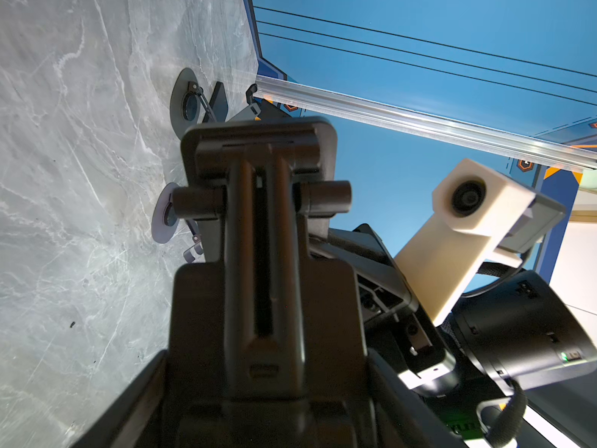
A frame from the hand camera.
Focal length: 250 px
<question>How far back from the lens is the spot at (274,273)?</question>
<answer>83 mm</answer>
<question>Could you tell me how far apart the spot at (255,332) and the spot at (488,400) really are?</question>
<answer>205 mm</answer>
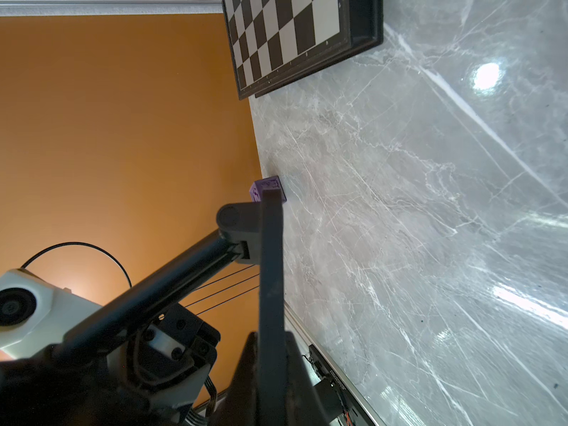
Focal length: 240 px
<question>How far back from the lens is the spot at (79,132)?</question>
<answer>463 mm</answer>
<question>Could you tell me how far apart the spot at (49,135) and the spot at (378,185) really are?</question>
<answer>604 mm</answer>
